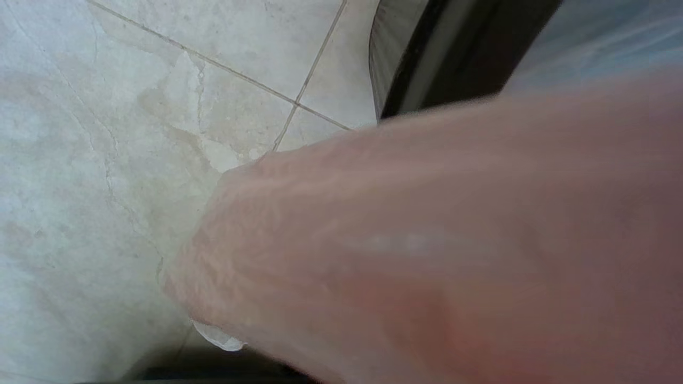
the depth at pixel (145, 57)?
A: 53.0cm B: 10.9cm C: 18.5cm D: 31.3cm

D

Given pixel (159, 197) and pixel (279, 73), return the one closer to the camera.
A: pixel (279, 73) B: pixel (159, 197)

A

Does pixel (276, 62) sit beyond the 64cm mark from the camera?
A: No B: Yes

A

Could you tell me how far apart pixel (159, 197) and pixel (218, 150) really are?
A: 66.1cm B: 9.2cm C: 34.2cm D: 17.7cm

B

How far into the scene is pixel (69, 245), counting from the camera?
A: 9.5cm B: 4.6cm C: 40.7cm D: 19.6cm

C

